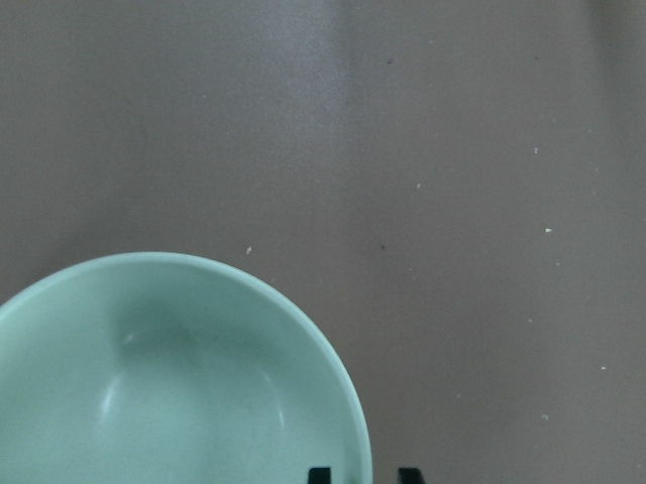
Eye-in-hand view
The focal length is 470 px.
Input: Compute the depth of pixel 608,274 in camera coordinates. In millimetres, please. Leave out the unit.
Output: 209
Input: Which one is closer to the lens, pixel 64,344 or pixel 207,187, in this image?
Output: pixel 64,344
Input: Find the real distance, not the image one, between pixel 608,274 and pixel 418,195. In millimetres, please. Leave out the unit.
Output: 92
Input: Give the depth of pixel 186,378 relative to the camera. In millimetres, please. Leave out the unit.
Output: 188
